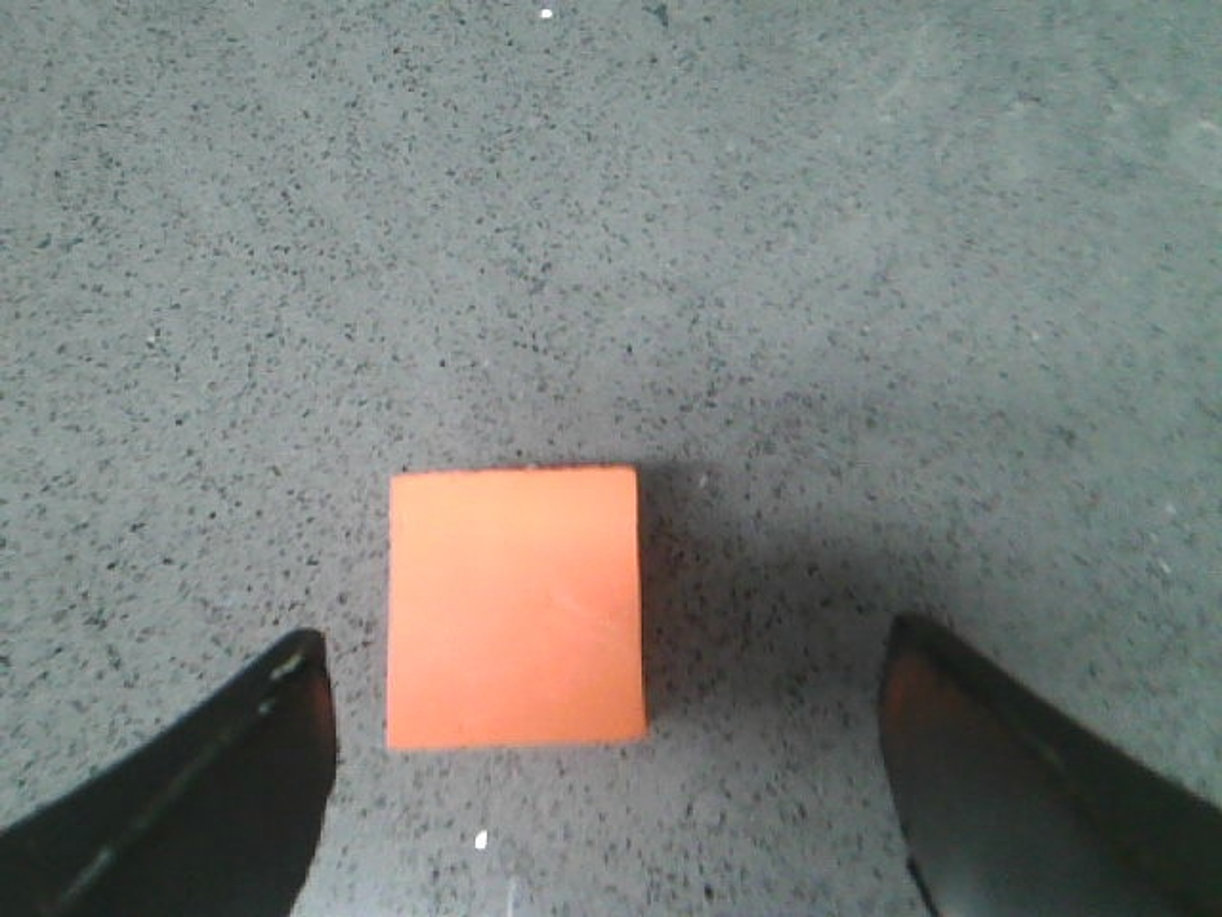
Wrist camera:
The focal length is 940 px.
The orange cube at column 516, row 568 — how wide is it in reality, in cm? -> around 5.8 centimetres
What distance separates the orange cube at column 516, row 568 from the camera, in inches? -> around 8.7 inches
